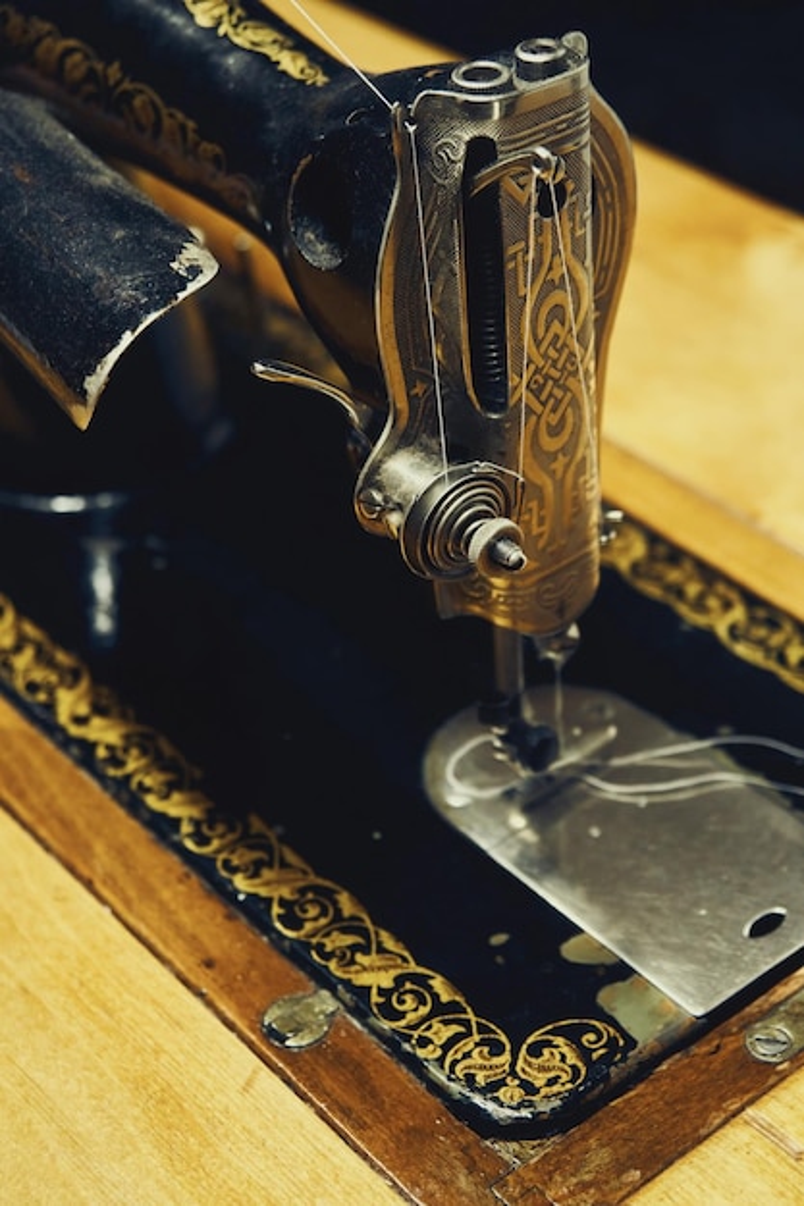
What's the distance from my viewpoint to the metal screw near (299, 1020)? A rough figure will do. ~0.54 meters
